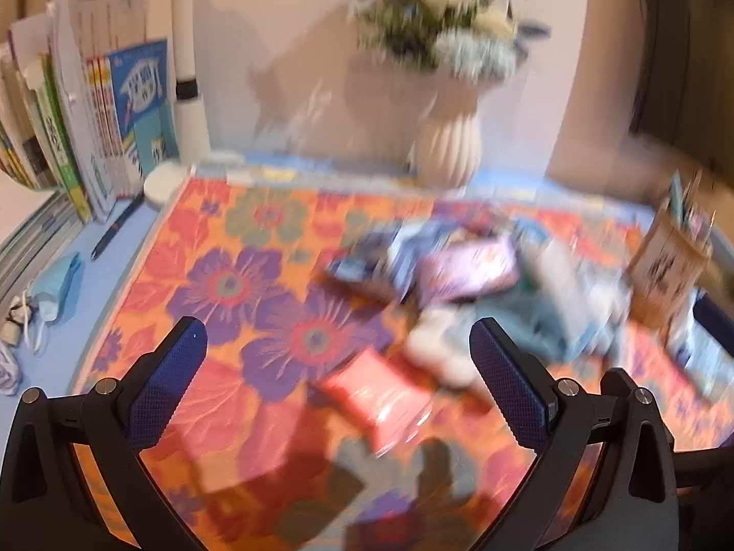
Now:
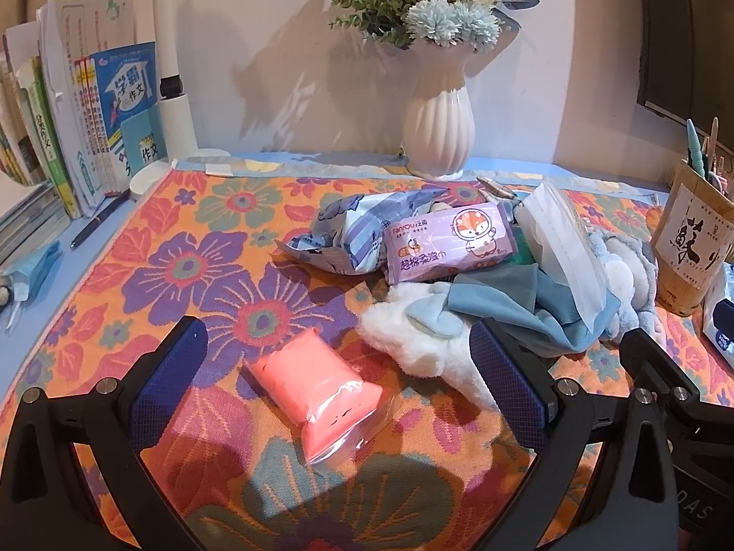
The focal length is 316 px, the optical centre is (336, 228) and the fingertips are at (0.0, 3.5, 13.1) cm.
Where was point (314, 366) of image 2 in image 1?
[379, 383]
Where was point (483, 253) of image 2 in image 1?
[496, 282]
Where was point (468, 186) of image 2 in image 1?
[473, 206]
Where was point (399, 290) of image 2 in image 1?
[431, 313]
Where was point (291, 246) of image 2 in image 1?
[331, 270]
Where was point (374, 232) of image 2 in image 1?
[411, 264]
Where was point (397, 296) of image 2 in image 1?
[431, 319]
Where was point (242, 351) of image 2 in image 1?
[302, 369]
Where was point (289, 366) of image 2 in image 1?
[360, 385]
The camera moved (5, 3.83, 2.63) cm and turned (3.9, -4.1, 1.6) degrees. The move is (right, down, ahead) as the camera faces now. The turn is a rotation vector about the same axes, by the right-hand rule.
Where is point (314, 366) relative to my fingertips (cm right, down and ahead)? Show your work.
In image 1: (379, 383)
Lens distortion: too large to triangulate
Depth ≈ 14.0 cm
Right of the camera ≈ -1.0 cm
Down from the camera ≈ 6.6 cm
Offset = (right, down, depth) - fingertips = (-1.0, 6.6, 14.0) - (0.0, 3.5, 13.1) = (-1.0, 3.1, 0.9) cm
Is that point where the fingertips would close? no
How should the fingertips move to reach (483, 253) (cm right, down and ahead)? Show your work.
In image 1: (496, 282)
Lens distortion: too large to triangulate
Depth ≈ 18.3 cm
Right of the camera ≈ 9.2 cm
Down from the camera ≈ 1.6 cm
Offset = (right, down, depth) - fingertips = (9.2, 1.6, 18.3) - (0.0, 3.5, 13.1) = (9.2, -1.9, 5.2) cm
Is that point where the fingertips would close? no
